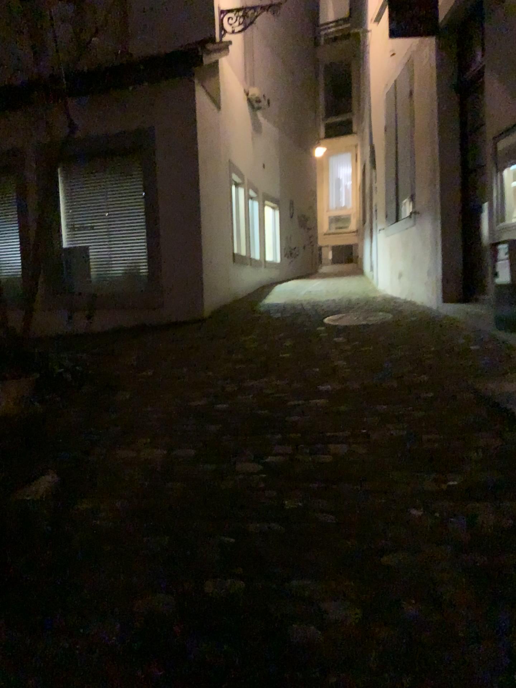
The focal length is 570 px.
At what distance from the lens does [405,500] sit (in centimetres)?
210

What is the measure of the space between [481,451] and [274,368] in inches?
70.5

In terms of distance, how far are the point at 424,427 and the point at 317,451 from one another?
58cm

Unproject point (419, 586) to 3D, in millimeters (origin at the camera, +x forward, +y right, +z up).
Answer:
(1668, 474, -729)

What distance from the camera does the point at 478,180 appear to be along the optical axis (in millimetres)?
4625

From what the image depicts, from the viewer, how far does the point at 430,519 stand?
198 cm

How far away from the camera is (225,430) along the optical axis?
9.39 ft

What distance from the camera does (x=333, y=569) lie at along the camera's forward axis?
1.74 meters

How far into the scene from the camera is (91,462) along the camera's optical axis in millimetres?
2529

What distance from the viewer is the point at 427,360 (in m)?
3.84

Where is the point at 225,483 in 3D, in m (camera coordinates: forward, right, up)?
(2.27, -0.12, -0.59)

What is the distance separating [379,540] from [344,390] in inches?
61.1

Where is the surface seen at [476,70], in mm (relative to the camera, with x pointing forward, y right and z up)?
(4574, 1753, 2135)

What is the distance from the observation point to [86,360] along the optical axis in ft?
14.3

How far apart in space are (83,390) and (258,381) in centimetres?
112

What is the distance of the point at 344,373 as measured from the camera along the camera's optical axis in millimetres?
3717
